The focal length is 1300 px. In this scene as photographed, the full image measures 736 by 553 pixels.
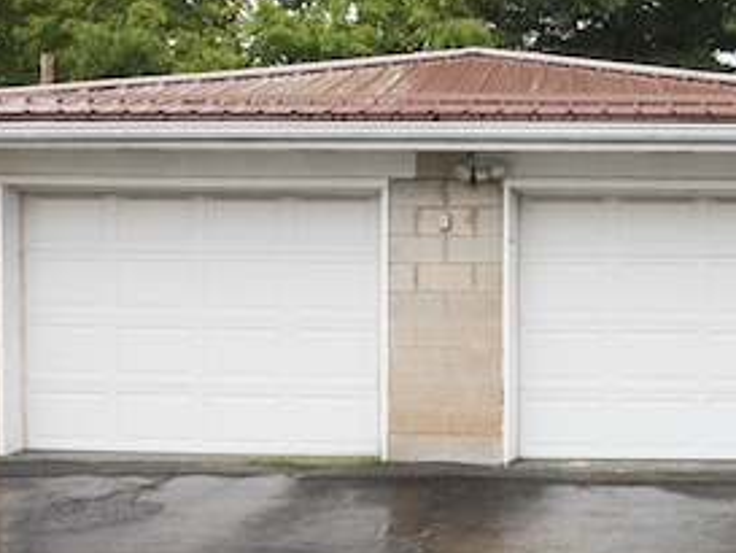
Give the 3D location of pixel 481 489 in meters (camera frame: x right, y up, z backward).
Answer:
(0.80, -1.50, -9.12)

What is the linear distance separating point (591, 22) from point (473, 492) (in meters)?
17.7

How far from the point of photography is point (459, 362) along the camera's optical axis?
9.85m

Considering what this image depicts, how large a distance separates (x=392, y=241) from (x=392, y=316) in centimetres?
58

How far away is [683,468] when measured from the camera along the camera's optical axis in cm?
971

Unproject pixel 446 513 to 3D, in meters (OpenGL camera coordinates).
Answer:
(0.51, -1.53, -8.40)

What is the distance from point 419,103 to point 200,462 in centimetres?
324

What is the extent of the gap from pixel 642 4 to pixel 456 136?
52.3ft

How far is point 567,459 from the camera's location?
9.98 metres

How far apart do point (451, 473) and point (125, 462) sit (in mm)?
2559

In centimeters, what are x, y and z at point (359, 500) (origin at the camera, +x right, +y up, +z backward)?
(-4, -151, -889)

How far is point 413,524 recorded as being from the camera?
812cm

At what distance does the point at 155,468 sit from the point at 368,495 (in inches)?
76.0

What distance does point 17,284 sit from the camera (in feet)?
34.7

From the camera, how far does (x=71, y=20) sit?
23869mm

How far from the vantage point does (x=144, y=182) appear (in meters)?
10.3

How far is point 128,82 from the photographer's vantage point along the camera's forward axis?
1158 centimetres

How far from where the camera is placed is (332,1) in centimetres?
2444
